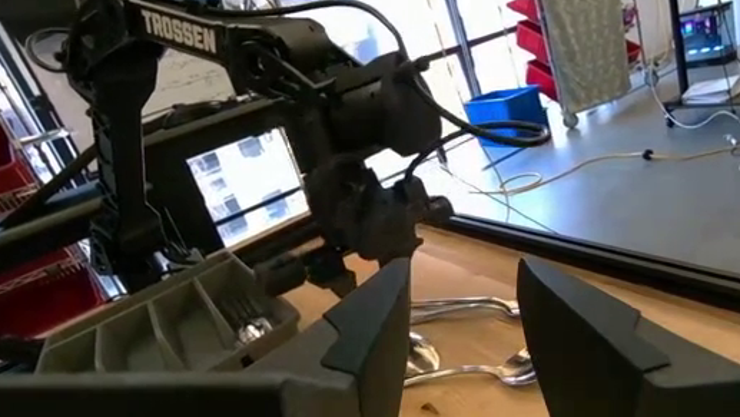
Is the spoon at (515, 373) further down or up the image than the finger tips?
The spoon at (515, 373) is further down in the image.
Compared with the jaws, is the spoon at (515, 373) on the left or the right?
That's right.
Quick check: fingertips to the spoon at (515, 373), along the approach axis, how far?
The spoon at (515, 373) is 7.2 inches ahead.
